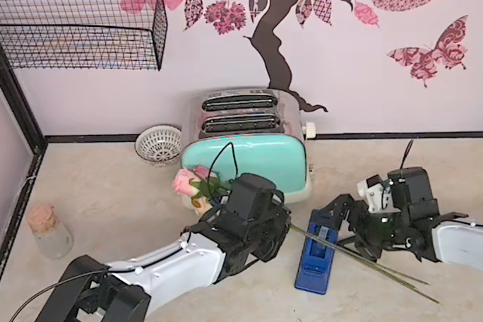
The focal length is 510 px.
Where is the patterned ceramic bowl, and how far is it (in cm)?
(158, 142), 119.2 cm
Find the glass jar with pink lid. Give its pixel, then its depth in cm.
(54, 238), 98.5 cm
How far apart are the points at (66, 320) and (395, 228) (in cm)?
53.4
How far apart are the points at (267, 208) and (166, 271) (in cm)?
23.0
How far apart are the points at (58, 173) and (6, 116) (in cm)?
17.2
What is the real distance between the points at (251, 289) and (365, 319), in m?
0.218
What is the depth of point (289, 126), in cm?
102.0
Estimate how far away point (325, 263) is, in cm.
95.9
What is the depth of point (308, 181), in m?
1.088
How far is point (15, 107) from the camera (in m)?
1.152
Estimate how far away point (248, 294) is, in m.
0.973
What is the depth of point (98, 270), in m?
0.524
